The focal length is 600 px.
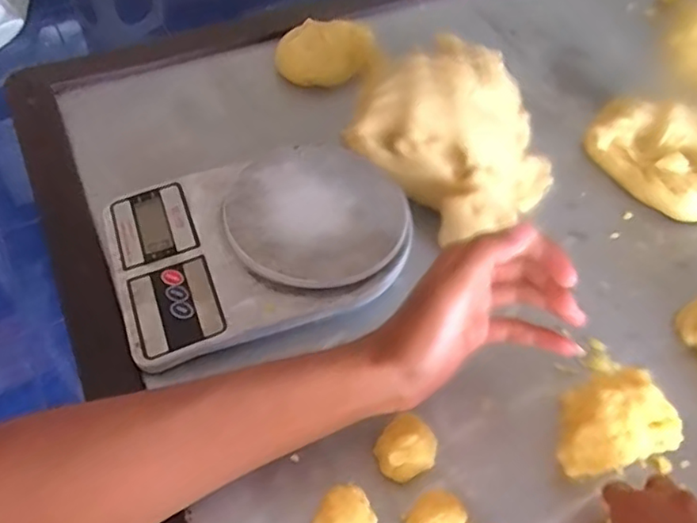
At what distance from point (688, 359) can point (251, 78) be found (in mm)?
459

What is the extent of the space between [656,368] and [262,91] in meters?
0.419

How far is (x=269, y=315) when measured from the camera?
16.07 inches

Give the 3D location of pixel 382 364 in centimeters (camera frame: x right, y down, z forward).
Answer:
(1.8, 5.5, 32.3)

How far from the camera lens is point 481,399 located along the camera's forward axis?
0.409 metres

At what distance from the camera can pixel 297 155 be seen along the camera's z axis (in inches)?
19.17

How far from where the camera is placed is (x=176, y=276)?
0.427m

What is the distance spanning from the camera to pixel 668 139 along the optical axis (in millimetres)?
517

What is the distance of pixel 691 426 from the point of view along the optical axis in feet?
1.283

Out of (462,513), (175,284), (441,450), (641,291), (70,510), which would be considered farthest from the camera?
(641,291)

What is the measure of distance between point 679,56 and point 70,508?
678 millimetres

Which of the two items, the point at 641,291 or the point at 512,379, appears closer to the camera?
the point at 512,379

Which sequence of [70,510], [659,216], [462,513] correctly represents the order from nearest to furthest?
[70,510]
[462,513]
[659,216]

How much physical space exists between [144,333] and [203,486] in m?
0.121

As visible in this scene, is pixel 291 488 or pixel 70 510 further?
pixel 291 488

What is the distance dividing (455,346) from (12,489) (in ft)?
0.815

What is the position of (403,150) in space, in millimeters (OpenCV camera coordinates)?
(42, -84, 458)

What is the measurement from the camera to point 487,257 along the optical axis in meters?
0.304

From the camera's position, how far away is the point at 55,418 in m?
0.311

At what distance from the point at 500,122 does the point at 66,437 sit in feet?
1.263

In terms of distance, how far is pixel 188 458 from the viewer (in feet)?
1.016

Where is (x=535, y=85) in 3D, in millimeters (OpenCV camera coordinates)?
(185, -174, 594)

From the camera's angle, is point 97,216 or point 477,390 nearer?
point 477,390
